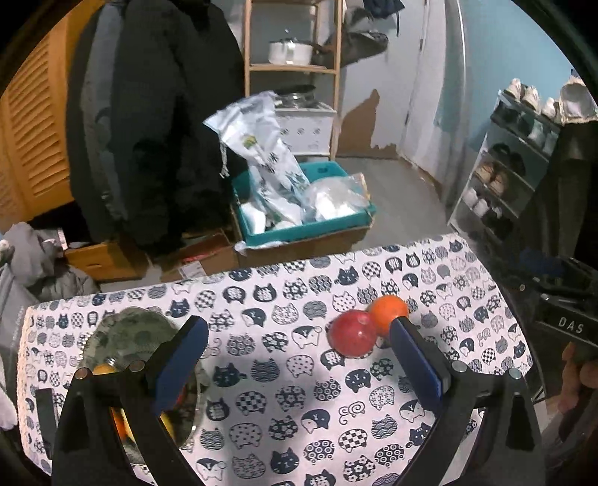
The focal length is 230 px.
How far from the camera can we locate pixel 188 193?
569 millimetres

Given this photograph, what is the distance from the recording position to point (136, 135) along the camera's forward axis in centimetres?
34.2

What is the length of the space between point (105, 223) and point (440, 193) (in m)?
1.867

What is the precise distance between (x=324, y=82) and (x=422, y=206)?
3.146 ft

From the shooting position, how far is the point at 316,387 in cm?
28.2

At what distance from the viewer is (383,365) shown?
1.026ft

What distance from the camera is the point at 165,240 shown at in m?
0.748

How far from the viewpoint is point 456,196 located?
1243 millimetres

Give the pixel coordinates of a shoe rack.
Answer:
(512, 168)

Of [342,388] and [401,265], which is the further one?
[401,265]

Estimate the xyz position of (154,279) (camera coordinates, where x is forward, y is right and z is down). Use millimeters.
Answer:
(797, -581, 109)

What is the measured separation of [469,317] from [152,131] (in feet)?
2.509

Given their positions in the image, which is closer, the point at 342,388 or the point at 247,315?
the point at 342,388

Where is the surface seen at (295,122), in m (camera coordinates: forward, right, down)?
(0.637, -0.007, -0.407)

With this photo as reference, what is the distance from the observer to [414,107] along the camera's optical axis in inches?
54.35

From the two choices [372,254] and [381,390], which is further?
[372,254]

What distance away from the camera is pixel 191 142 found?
1.566 ft

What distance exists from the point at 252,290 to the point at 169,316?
0.155 metres
